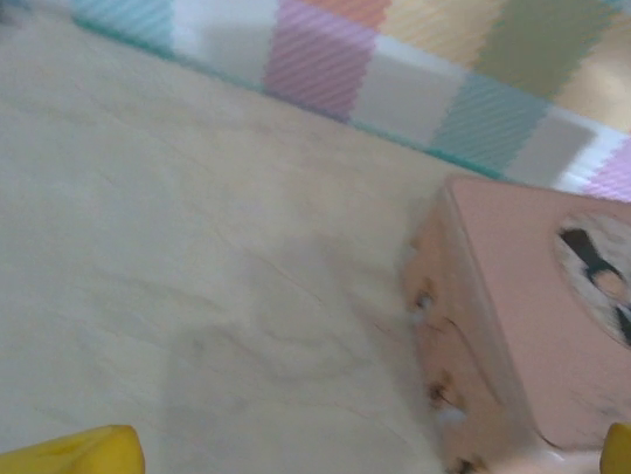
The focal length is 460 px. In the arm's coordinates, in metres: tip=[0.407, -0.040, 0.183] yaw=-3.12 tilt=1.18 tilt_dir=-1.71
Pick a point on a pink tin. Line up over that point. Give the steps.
Pink tin: pixel (575, 315)
Where the gripper would land: below the picture
Error right in the picture ≈ 0.149 m
Error up in the picture ≈ 0.114 m
Picture right, in the arm's axes = (cos(yaw), sin(yaw)) = (cos(-3.12), sin(-3.12)) = (-1.000, -0.022)
Picture up, in the arm's axes = (-sin(yaw), cos(yaw)) = (0.022, -1.000)
Move = error right * picture right + error up * picture up = 0.149 * (-1.000, -0.022) + 0.114 * (0.022, -1.000) = (-0.146, -0.117) m
New position = tip + move = (0.407, -0.040) + (-0.146, -0.117) = (0.261, -0.157) m
Length of the move = sqrt((-0.146)^2 + (-0.117)^2) = 0.187 m
Lined up before the move (within 0.02 m)? 0.187 >= 0.02, so no
